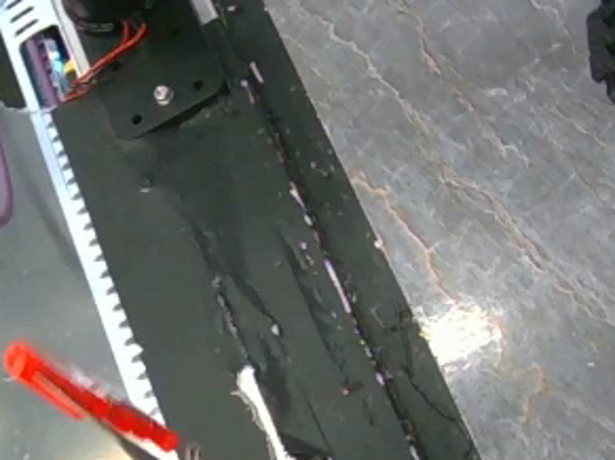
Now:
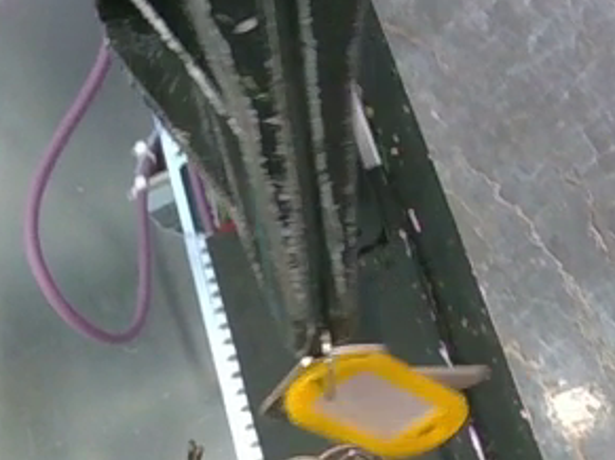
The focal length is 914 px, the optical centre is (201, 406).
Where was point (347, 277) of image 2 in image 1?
moved
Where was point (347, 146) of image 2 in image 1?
moved
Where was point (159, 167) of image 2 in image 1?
out of view
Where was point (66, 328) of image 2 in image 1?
out of view
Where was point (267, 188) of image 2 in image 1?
moved
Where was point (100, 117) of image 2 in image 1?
out of view
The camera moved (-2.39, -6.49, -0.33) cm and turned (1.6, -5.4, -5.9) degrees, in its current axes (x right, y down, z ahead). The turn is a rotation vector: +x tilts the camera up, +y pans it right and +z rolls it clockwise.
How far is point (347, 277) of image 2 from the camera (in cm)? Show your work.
Same point in image 1: it moved, so can't triangulate
Depth by eye ≈ 14.6 cm
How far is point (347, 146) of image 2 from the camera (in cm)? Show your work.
Same point in image 1: it moved, so can't triangulate
Depth by eye ≈ 13.7 cm
